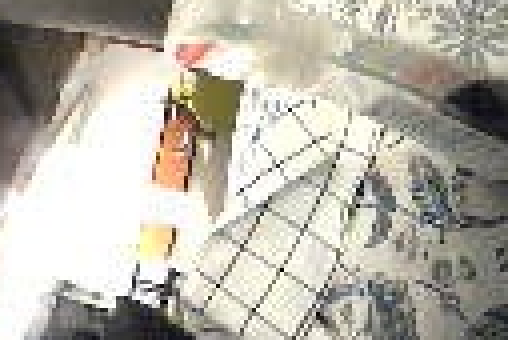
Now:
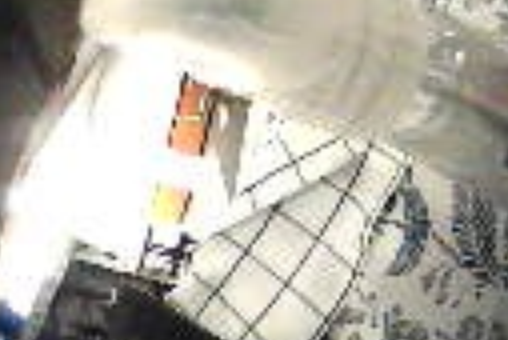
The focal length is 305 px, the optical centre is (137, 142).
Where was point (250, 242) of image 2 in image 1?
[245, 237]
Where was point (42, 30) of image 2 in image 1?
[29, 67]
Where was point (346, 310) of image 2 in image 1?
[335, 285]
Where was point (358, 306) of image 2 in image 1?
[345, 280]
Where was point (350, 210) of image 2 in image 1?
[329, 202]
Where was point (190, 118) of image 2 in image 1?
[173, 153]
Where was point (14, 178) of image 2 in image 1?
[0, 214]
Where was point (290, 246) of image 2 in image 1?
[280, 237]
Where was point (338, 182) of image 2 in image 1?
[315, 179]
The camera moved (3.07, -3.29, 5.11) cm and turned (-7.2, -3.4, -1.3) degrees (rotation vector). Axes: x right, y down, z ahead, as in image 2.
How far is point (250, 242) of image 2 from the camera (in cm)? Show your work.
In image 1: (245, 237)
Lens distortion: too large to triangulate
Depth by eye ≈ 31.9 cm
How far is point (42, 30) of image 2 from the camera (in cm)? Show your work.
In image 1: (29, 67)
Lens distortion: too large to triangulate
Depth by eye ≈ 228.3 cm
